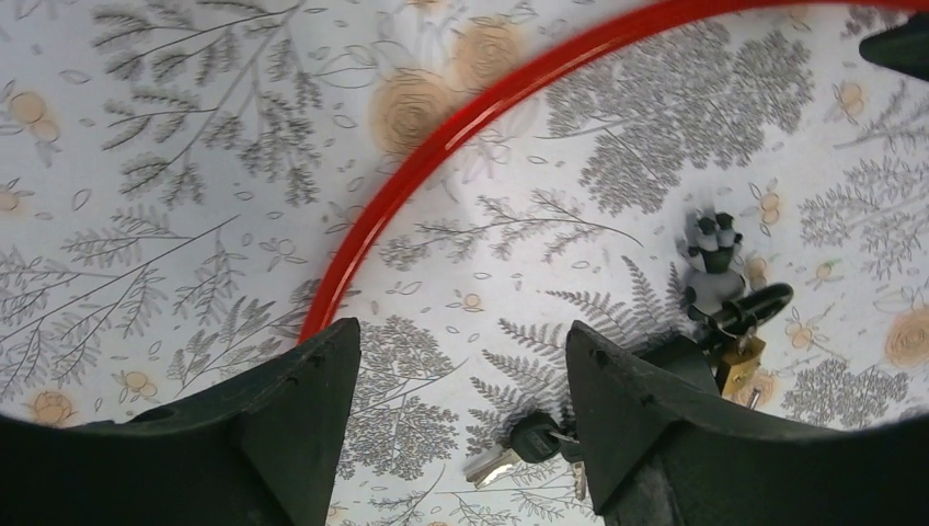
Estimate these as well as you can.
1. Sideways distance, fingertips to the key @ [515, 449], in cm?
3.0 cm right
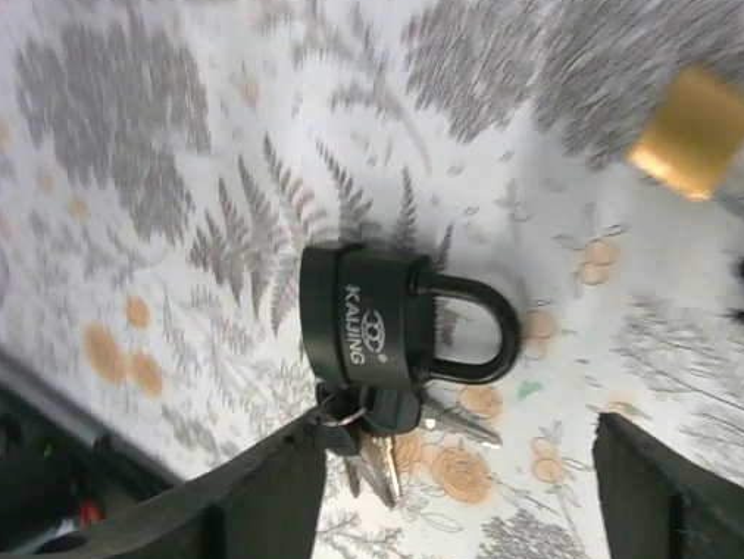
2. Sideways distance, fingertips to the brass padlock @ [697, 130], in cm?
6.6 cm right
